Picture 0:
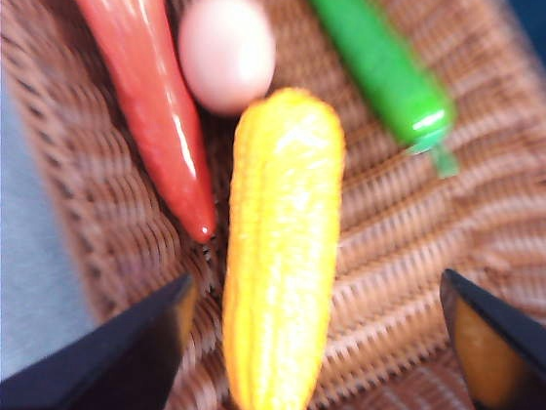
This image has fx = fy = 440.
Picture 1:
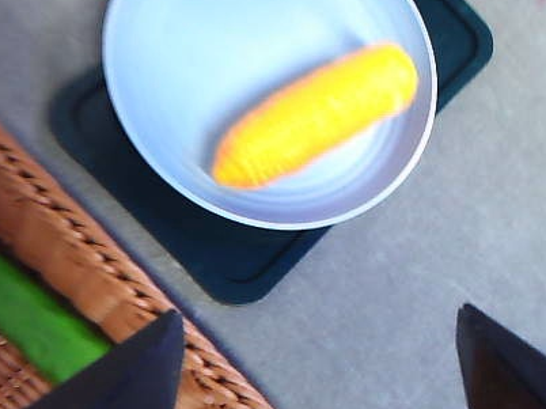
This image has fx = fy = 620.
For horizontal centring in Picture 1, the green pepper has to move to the right.
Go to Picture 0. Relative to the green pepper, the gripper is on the left.
